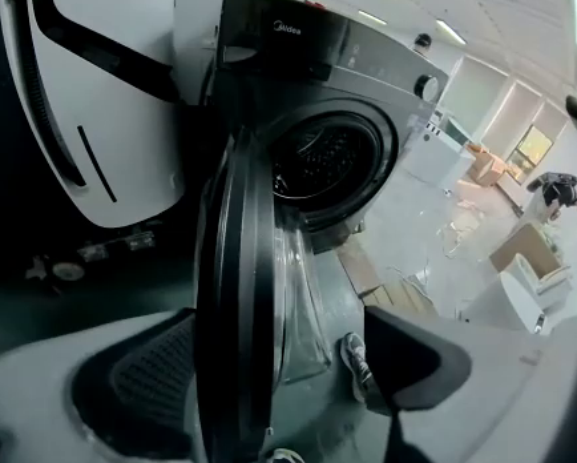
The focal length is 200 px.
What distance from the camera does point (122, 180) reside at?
0.448 metres

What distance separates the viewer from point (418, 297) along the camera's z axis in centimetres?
118.6

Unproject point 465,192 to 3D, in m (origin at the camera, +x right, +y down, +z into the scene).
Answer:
(3.108, -0.622, 2.819)

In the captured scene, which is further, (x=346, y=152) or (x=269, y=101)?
(x=346, y=152)

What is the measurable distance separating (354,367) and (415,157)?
2.941 meters

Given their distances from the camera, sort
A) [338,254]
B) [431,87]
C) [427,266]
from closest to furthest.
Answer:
[431,87] < [338,254] < [427,266]

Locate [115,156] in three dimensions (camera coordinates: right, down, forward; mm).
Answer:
(-438, -181, 389)

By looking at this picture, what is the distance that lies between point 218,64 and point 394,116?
417 mm

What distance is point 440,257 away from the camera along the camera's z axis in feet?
5.224

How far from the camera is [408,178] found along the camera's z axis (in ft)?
8.085

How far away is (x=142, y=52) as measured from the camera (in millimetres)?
277

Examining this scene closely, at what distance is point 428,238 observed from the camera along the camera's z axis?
1.725m

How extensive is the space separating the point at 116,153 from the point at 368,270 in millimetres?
1089

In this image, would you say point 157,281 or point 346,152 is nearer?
point 346,152

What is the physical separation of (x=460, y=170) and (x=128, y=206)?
3.601 meters

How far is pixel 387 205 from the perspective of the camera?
6.266 feet

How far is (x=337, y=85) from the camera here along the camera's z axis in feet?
1.073

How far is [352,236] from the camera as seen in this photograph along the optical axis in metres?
1.084

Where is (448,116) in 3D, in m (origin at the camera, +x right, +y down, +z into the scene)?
(4.096, -2.822, 3.827)

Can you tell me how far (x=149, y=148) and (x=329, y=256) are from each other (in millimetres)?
856

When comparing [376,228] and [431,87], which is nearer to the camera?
[431,87]

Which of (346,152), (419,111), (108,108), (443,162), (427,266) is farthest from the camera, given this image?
(443,162)

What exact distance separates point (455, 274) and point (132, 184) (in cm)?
223.7
